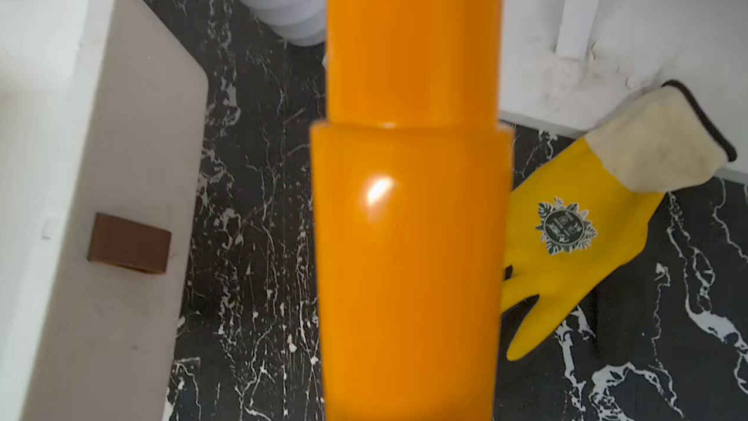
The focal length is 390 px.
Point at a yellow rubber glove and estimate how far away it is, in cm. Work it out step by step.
Pixel: (582, 207)
Edges: (544, 165), (630, 259)
Size in pixels = sqrt((630 - 544)^2 + (259 - 165)^2) = 127 px
Actual size: about 9.2 cm
Distance from the camera = focal length * actual size / size in pixels = 390 * 9.2 / 127 = 28.3 cm
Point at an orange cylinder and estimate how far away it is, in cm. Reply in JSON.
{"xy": [410, 146], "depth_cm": 5.8}
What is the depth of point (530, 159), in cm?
34.2
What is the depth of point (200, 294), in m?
0.384
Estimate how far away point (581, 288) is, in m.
0.278
